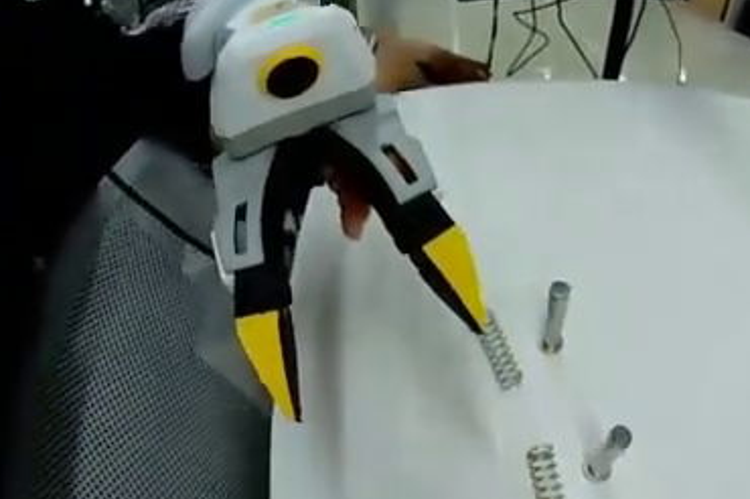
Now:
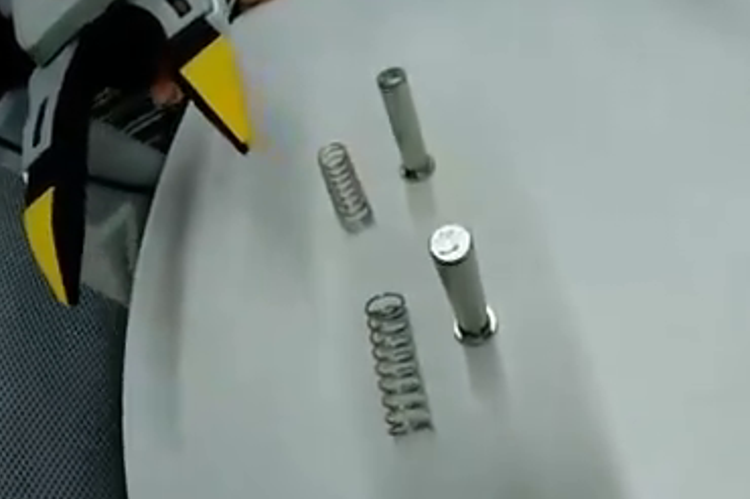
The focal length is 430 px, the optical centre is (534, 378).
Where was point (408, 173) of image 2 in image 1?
[546, 347]
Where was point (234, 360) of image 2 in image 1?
[406, 472]
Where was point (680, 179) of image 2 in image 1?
[729, 368]
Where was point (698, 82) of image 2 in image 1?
[745, 274]
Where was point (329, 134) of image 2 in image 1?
hidden
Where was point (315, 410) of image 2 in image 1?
out of view
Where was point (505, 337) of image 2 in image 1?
[618, 481]
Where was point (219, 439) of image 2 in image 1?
out of view
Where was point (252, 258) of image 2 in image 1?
[416, 390]
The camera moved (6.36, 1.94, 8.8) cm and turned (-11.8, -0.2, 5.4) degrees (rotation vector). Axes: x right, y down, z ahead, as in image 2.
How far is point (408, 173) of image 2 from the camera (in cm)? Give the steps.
Same point in image 1: (546, 347)
Lens distortion: too large to triangulate
Depth ≈ 18.0 cm
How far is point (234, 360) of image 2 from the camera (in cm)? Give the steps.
Same point in image 1: (406, 472)
Lens distortion: too large to triangulate
Depth ≈ 15.8 cm
